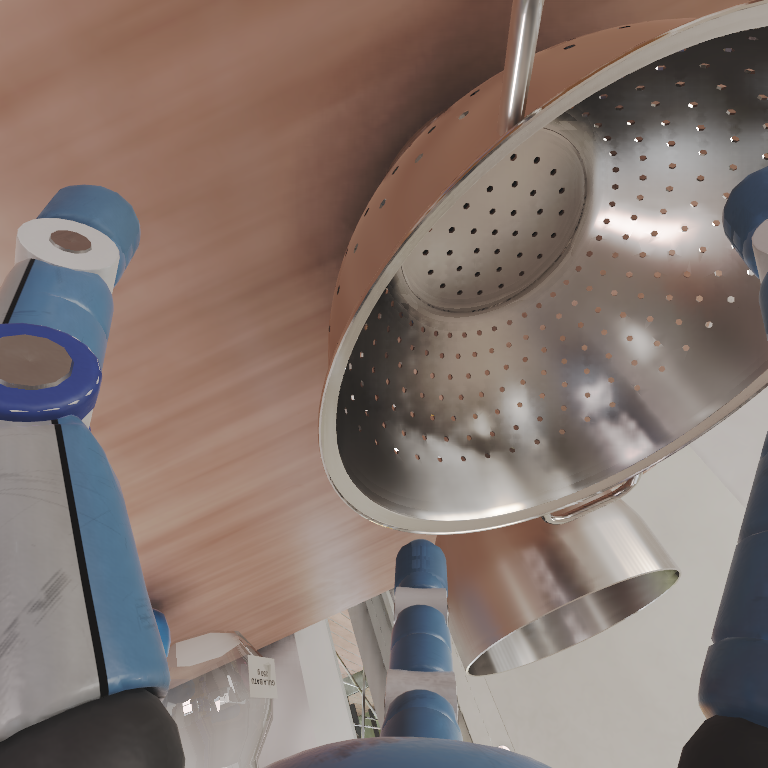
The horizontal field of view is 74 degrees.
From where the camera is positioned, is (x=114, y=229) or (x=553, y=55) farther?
(x=553, y=55)

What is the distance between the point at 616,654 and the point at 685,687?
160mm

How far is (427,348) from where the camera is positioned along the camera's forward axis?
0.293 metres

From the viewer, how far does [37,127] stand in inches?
7.32

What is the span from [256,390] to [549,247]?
19.5 centimetres

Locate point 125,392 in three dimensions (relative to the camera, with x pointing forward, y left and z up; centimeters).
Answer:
(28.7, 14.7, -0.5)

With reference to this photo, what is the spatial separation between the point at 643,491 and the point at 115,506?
1.718 meters

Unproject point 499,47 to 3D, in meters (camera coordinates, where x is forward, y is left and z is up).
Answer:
(0.218, -0.050, 0.145)

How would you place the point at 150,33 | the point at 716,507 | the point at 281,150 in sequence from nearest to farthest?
the point at 150,33 → the point at 281,150 → the point at 716,507

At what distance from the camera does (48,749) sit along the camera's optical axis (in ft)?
0.142

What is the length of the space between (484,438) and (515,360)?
0.053 metres

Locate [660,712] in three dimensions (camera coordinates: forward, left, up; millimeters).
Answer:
(1231, -672, -799)

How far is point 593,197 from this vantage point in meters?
0.269

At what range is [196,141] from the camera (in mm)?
206

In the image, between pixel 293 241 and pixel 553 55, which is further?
pixel 293 241

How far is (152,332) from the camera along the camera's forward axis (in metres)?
0.265

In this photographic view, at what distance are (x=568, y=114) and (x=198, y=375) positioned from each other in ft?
0.767

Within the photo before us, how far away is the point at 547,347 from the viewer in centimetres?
31.3

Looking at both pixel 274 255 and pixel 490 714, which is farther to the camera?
pixel 490 714

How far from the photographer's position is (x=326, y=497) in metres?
0.442

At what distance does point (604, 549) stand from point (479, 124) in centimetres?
34.0

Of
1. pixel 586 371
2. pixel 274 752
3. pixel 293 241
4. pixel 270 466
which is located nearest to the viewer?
pixel 293 241

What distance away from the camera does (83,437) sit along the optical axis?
0.066m
